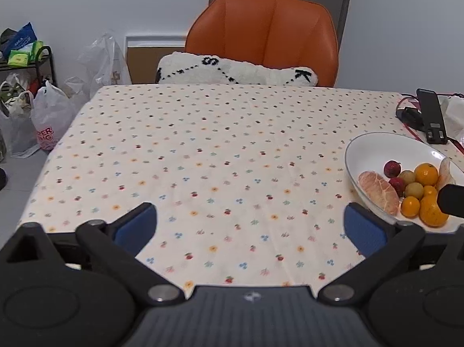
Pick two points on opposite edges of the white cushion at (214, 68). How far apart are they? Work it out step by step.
Real size ≈ 45.7 cm
Edges: (157, 68), (312, 70)
Size in pixels = √((312 − 157)² + (70 − 68)²) = 155 px
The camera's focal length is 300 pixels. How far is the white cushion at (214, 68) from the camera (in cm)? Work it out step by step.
Distance = focal length × real size / size in pixels = 300 × 45.7 / 155 = 88.5 cm
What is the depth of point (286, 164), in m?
0.40
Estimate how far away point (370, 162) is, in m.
0.41
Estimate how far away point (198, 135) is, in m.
0.44
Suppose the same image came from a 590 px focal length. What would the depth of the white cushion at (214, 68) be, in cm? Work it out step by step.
Distance = focal length × real size / size in pixels = 590 × 45.7 / 155 = 174.0 cm
